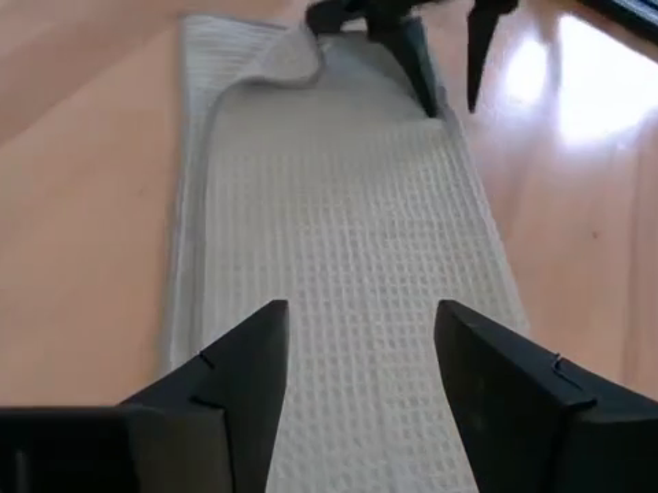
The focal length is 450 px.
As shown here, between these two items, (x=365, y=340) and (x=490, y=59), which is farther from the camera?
(x=490, y=59)

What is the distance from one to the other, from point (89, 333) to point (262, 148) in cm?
15.1

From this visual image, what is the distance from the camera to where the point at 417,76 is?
0.340 m

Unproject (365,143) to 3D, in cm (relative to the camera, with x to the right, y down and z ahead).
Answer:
(2.6, -7.4, 31.7)

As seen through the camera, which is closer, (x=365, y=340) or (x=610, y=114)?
(x=365, y=340)

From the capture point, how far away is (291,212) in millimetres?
269

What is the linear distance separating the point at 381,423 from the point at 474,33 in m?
0.262

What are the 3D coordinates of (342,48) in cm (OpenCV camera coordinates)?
(1.0, -16.0, 35.8)

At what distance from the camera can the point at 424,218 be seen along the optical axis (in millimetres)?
297

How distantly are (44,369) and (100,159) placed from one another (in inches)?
4.72

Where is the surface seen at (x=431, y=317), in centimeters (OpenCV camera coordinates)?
(5.9, 4.1, 25.9)

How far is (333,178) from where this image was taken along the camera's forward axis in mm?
293

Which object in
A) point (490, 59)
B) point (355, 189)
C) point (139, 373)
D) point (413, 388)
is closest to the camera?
point (139, 373)

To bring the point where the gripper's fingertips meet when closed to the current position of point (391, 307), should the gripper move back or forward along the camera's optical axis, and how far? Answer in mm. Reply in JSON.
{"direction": "forward", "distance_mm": 145}

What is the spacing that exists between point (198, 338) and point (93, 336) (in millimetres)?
47

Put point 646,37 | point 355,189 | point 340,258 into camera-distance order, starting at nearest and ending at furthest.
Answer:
point 340,258 < point 355,189 < point 646,37

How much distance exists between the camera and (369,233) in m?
0.277

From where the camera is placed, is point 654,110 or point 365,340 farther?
point 654,110

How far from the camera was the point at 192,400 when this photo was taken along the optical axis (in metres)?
0.061

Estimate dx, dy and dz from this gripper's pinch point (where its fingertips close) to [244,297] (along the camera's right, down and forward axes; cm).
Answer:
(-5.3, 0.7, 12.3)

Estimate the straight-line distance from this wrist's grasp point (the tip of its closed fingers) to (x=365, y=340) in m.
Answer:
0.133

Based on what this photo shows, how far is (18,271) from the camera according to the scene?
0.679 ft

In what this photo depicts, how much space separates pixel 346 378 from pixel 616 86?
0.447 m

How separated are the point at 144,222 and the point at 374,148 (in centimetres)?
16.4

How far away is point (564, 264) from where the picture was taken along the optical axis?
12.23 inches

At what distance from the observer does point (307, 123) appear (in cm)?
31.1

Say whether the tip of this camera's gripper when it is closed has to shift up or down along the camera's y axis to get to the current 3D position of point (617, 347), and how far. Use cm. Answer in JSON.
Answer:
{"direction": "down", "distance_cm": 4.5}
